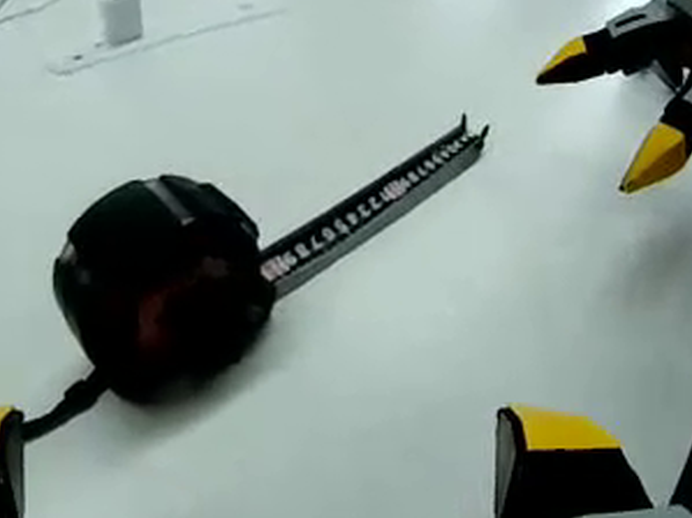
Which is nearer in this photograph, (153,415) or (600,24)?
(153,415)

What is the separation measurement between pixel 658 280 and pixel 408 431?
21.7 cm

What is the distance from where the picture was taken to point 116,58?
44.6 centimetres

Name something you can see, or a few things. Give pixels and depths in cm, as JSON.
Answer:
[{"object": "table", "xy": [334, 8], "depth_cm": 61.6}, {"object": "case", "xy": [165, 285], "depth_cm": 16.4}]

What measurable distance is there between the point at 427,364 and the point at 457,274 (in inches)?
2.62

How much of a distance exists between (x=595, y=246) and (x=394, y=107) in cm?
21.3

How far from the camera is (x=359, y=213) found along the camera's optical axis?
0.291 meters

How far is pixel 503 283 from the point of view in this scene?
28.7 centimetres

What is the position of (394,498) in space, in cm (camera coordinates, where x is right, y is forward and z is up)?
(2.4, 19.7, -10.5)

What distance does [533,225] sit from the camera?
326 mm

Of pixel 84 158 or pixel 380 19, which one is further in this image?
pixel 380 19

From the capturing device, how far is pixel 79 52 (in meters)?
0.454

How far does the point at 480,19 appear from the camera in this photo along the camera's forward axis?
659 mm

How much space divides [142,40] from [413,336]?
0.454 metres

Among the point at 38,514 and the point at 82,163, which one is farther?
the point at 82,163

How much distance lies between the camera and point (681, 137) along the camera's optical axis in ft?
0.788

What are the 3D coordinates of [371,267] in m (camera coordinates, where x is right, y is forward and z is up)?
(0.015, 0.285, -0.005)

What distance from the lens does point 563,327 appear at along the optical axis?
0.267m
